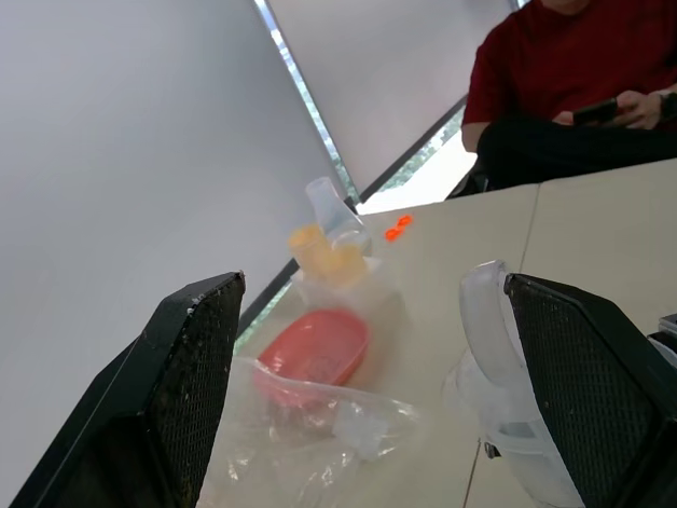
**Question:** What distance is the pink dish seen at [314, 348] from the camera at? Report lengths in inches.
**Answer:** Approximately 20.3 in.

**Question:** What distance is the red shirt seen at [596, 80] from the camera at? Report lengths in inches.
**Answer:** Approximately 36.7 in.

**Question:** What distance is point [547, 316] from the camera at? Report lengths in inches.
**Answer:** Approximately 3.3 in.

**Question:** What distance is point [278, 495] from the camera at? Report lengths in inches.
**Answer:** Approximately 14.3 in.

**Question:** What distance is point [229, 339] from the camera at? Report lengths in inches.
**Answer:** Approximately 3.6 in.

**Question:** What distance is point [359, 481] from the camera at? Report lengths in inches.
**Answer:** Approximately 14.3 in.

